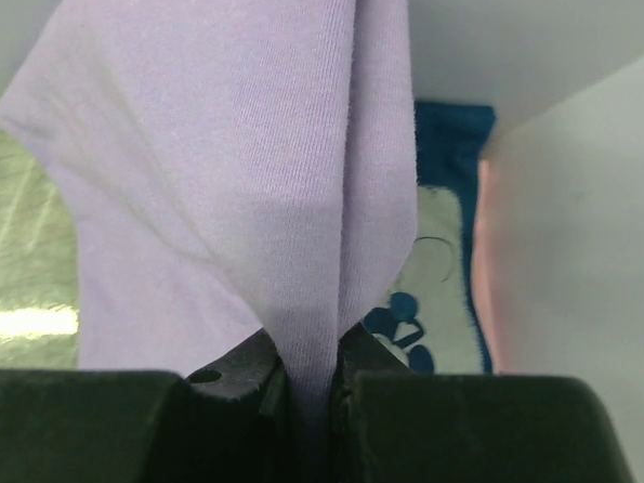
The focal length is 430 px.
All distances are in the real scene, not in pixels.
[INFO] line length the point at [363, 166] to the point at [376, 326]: 17 centimeters.
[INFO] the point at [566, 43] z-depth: 20 centimeters.
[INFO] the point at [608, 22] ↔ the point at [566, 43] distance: 2 centimeters.
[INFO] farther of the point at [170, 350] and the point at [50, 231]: The point at [50, 231].
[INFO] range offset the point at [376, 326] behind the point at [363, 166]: 15 centimeters.
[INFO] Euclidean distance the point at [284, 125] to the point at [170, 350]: 17 centimeters.
